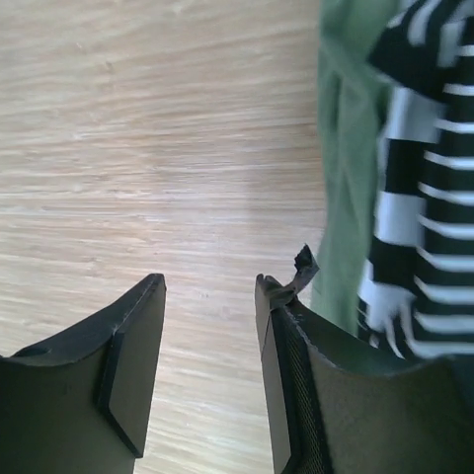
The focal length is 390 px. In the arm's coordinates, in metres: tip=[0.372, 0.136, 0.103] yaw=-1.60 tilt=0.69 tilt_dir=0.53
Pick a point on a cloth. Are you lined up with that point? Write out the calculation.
Cloth: pixel (445, 286)
Going straight down, the gripper lands at: (270, 226)
Offset right in the picture ≈ 0.080 m
Offset up in the picture ≈ 0.011 m, ignoring height (the point only appears below the landing spot because of the viewpoint)
Picture right, in the arm's axes = (cos(yaw), sin(yaw)) = (cos(-1.60), sin(-1.60)) = (-0.029, -1.000)
Picture up, in the arm's axes = (-sin(yaw), cos(yaw)) = (1.000, -0.029)
Move = offset right × picture right + offset up × picture up = 0.080 × (-0.029, -1.000) + 0.011 × (1.000, -0.029) = (0.009, -0.080) m
Target = tip + move = (0.372, 0.136) + (0.009, -0.080) = (0.381, 0.056) m
Distance to move = √(0.009² + (-0.080)²) = 0.081 m
Lined up (within 0.02 m)? 0.081 ≥ 0.02, so no
